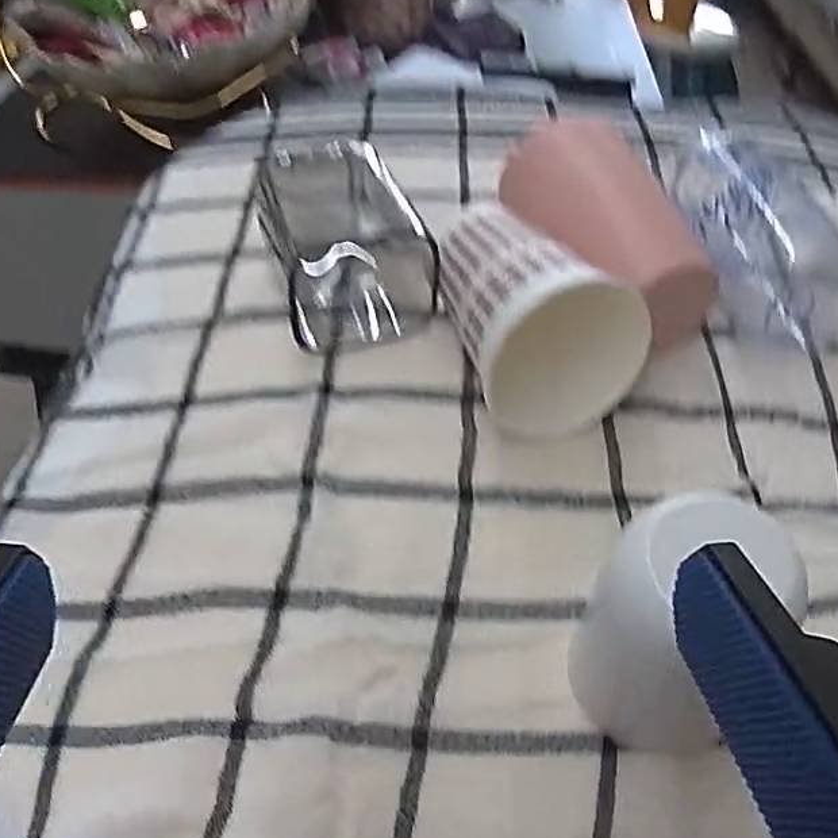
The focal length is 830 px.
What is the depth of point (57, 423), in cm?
34.3
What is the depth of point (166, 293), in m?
0.405
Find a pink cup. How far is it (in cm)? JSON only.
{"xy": [572, 180], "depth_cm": 36.8}
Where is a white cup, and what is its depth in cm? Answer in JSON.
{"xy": [557, 338], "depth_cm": 30.8}
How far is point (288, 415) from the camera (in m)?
0.341
